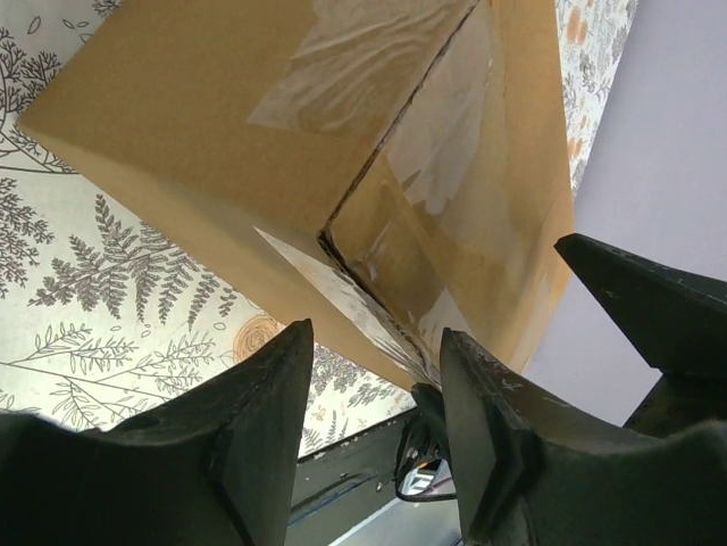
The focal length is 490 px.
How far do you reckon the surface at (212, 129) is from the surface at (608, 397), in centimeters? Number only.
83.9
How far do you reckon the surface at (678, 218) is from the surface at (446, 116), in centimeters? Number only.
76.6
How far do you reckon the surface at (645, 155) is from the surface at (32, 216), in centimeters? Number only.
82.1
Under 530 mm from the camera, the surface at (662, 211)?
no
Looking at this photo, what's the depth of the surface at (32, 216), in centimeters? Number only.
20.3
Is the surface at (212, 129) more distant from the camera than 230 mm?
no
